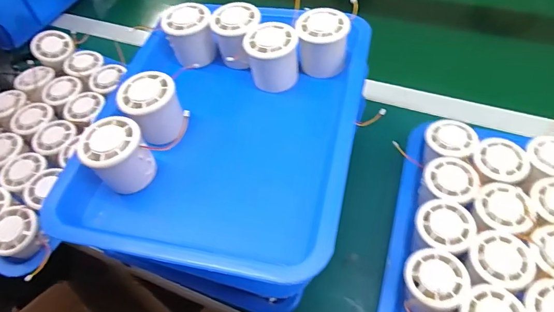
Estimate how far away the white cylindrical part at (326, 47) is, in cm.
44.5
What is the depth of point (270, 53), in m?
0.419
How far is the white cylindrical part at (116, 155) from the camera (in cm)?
38.4
